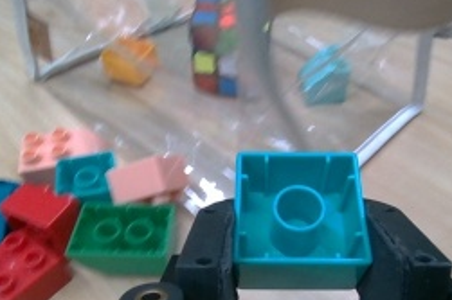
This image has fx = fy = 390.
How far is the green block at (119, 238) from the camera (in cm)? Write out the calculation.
True size ≈ 4.9 cm
Edge pixels: (71, 237), (172, 240)
Size in the image = √((172 - 71)² + (240 - 237)²) = 101 px
Depth = focal length · true size / size in the image = 390 · 4.9 / 101 = 18.9 cm
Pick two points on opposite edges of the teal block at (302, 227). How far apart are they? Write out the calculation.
True size ≈ 3.5 cm
Edge pixels: (302, 153), (302, 288)
Size in the image = 288 - 153 = 135 px
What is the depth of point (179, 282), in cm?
7.3
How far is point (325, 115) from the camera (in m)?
0.299
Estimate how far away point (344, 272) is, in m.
0.091
